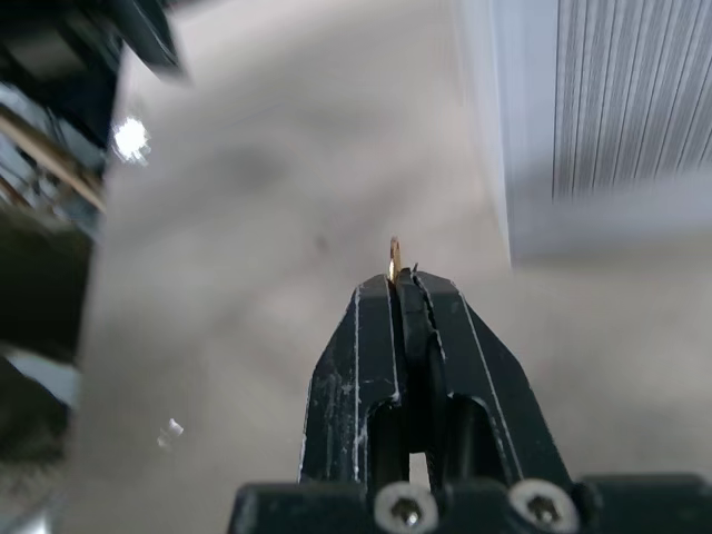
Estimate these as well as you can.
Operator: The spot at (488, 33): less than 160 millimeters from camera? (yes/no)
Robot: yes
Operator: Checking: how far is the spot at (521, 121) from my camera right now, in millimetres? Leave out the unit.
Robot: 130
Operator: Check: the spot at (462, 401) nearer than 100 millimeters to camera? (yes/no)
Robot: yes
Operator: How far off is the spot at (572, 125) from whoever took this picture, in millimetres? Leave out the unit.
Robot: 129
